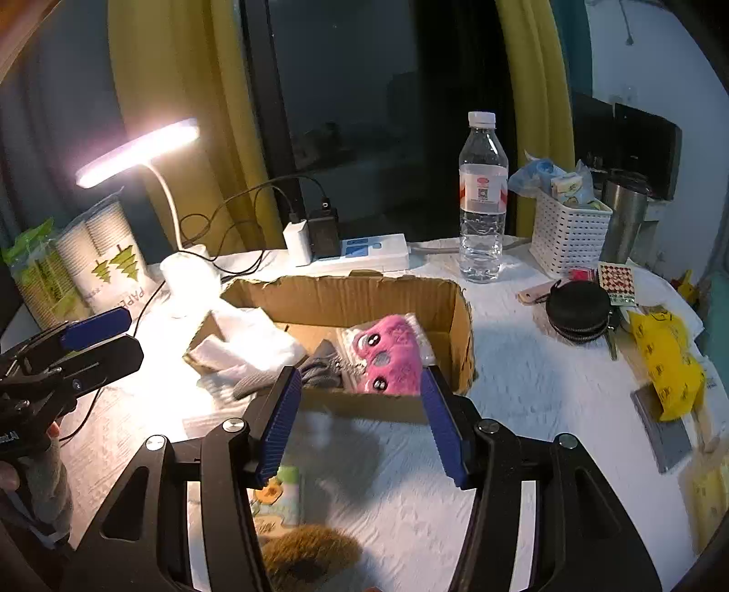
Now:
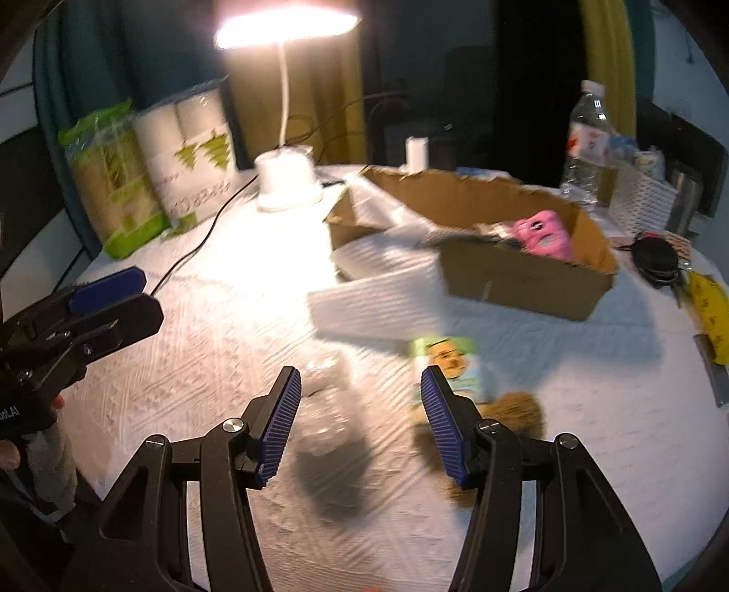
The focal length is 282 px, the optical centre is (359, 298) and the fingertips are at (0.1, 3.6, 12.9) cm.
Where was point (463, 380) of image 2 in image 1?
[276, 506]
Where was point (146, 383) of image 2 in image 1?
[96, 478]
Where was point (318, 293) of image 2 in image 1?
[187, 420]
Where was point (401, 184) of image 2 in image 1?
[266, 291]
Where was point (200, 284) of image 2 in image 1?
[124, 395]
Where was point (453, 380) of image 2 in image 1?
[269, 505]
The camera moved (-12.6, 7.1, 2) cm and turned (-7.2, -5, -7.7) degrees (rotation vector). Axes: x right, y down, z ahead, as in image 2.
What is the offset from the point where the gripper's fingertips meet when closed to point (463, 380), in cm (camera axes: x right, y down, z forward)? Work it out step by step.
In image 1: (276, 506)
Lens distortion: too large to triangulate
Estimated depth ≈ 15.8 cm
Right of the camera ≈ 6.4 cm
Down from the camera ≈ 5.0 cm
From the fingertips = (right, down, depth) - fingertips = (6.4, 5.0, 15.8) - (0.1, 3.6, 12.9) = (6.3, 1.4, 2.9) cm
Would the fingertips close on that exact spot? no
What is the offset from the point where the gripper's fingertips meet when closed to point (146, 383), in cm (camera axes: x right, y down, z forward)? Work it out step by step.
In image 1: (96, 478)
Lens distortion: too large to triangulate
Estimated depth ≈ 19.3 cm
Right of the camera ≈ -19.4 cm
Down from the camera ≈ 7.7 cm
From the fingertips = (right, down, depth) - fingertips = (-19.4, 7.7, 19.3) - (0.1, 3.6, 12.9) = (-19.5, 4.1, 6.4) cm
Would the fingertips close on that exact spot? no
